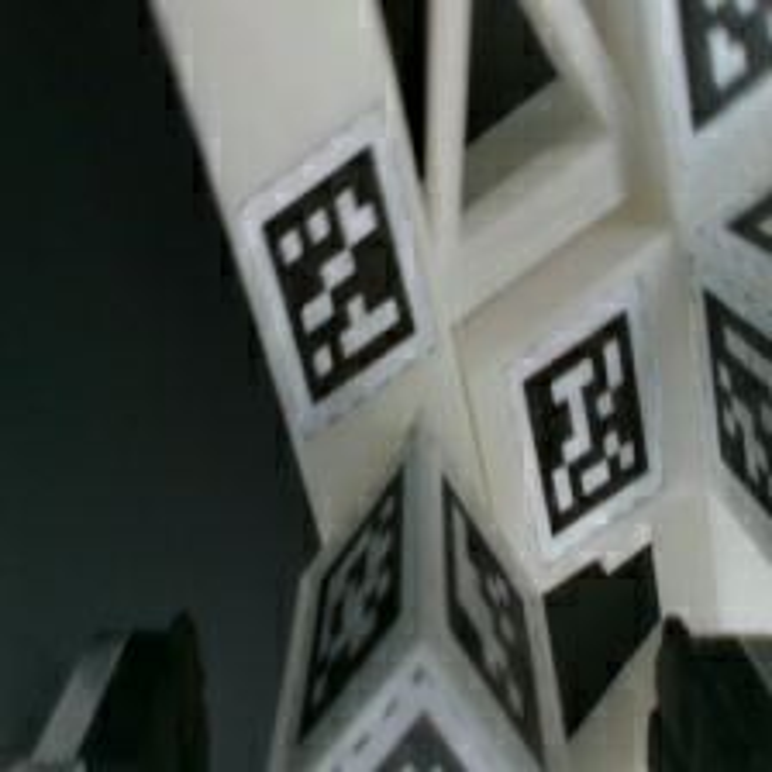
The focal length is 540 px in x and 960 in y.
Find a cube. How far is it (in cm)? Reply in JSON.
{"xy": [415, 639], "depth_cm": 6.6}
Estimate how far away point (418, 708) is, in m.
0.07
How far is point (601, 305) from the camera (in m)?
0.10
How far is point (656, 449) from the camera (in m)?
0.11
